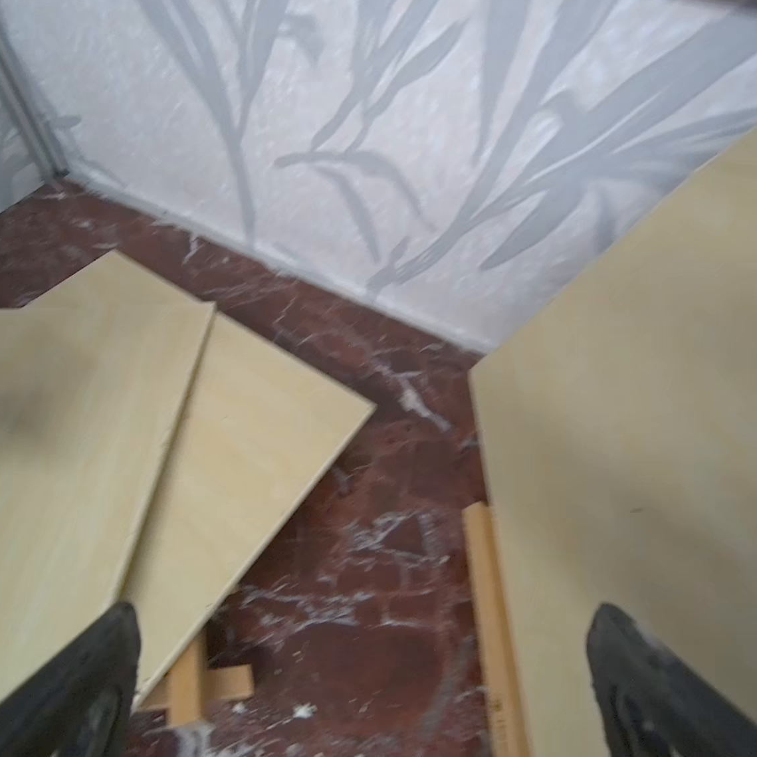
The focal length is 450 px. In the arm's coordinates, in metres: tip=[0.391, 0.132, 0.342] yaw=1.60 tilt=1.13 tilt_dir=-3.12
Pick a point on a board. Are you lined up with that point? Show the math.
Board: pixel (744, 415)
Going straight down, the gripper lands at: (347, 714)
Gap right in the picture ≈ 0.209 m
Gap up in the picture ≈ 0.116 m
Picture right, in the arm's axes = (cos(yaw), sin(yaw)) = (cos(1.60), sin(1.60)) = (-0.029, 1.000)
Picture up, in the arm's axes = (-sin(yaw), cos(yaw)) = (-1.000, -0.029)
Move = gap right * picture right + gap up * picture up = 0.209 * (-0.029, 1.000) + 0.116 * (-1.000, -0.029) = (-0.122, 0.206) m
Goal = tip + move = (0.391, 0.132) + (-0.122, 0.206) = (0.269, 0.338) m
Length of the move = sqrt((-0.122)^2 + 0.206^2) = 0.239 m
Lined up (within 0.02 m)? 0.239 >= 0.02, so no
